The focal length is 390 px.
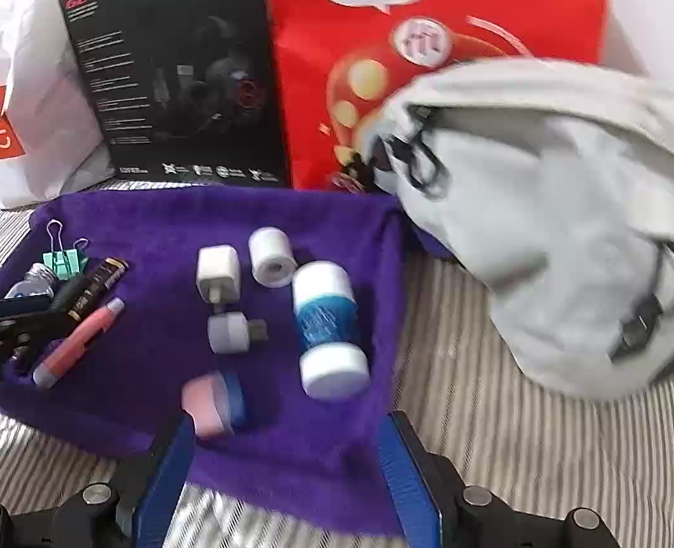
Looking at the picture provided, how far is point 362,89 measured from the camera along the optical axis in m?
0.248

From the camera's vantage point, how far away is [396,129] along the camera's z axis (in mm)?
222

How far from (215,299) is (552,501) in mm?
247

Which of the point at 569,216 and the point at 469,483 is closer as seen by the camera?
the point at 569,216

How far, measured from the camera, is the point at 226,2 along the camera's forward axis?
23.3 cm

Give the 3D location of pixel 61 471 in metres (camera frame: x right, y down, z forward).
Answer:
(-0.169, 0.119, 0.175)

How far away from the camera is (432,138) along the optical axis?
0.639ft

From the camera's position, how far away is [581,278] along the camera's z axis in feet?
0.519

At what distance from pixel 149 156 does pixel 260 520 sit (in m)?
0.350

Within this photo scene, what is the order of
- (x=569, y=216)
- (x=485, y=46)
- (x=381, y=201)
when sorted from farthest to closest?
(x=381, y=201) → (x=485, y=46) → (x=569, y=216)

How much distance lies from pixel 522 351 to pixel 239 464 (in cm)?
17.3

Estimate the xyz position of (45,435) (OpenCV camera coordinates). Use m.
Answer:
(-0.192, 0.104, 0.190)

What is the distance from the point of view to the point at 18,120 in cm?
26.9

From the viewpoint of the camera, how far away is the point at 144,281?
0.277 m

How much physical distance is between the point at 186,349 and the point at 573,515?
0.228 meters

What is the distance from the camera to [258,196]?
296 mm

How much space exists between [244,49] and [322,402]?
25.9cm

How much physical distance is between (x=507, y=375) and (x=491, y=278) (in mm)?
70

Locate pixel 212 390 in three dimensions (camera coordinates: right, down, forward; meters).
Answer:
(-0.066, 0.062, 0.195)

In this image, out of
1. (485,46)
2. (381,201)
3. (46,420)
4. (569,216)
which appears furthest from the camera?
(381,201)

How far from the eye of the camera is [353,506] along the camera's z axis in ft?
0.493

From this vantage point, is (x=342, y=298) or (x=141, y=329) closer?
(x=342, y=298)

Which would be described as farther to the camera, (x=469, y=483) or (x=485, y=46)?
(x=485, y=46)
